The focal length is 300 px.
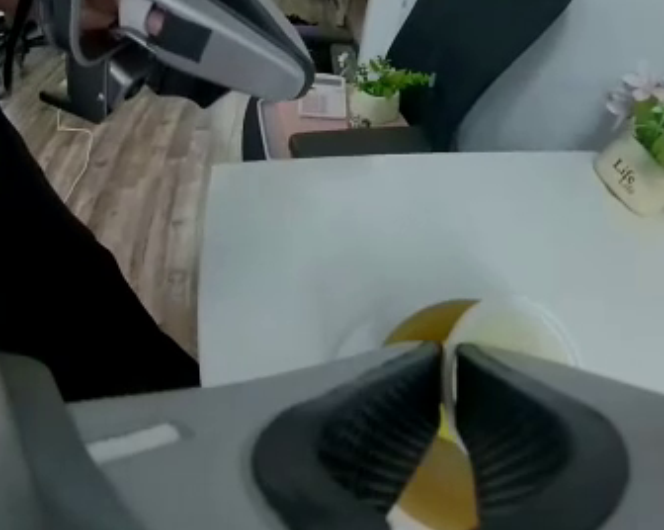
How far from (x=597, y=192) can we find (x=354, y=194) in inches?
12.68

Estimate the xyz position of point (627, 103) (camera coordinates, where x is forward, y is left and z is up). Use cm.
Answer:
(21.3, -36.2, 19.6)

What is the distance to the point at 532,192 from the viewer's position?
0.895ft

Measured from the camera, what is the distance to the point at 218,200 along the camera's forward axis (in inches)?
9.98

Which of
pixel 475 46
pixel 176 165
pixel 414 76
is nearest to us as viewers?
pixel 475 46

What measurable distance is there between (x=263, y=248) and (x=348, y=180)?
0.10m

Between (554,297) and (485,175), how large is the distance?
154 mm

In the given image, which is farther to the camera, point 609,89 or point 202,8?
point 609,89

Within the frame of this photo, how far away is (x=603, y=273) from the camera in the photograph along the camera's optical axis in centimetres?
21.6

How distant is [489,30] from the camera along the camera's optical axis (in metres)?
0.43

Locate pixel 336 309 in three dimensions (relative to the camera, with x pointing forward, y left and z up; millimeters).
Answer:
(210, -3, -30)

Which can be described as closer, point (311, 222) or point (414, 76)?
point (311, 222)

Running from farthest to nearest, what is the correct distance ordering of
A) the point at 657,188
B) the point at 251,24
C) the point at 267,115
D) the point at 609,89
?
the point at 267,115 > the point at 609,89 > the point at 657,188 > the point at 251,24

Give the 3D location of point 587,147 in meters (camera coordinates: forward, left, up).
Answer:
(0.376, -0.455, 0.204)

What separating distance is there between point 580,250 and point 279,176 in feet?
1.00

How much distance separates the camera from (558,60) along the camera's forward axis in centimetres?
38.2

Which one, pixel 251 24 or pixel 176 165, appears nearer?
pixel 251 24

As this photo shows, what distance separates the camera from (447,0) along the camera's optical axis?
0.52 meters

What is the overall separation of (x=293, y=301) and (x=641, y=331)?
0.30 m

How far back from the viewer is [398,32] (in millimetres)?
708

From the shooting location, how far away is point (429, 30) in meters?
0.59

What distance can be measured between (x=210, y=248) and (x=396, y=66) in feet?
2.55

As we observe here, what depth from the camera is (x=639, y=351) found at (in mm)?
173
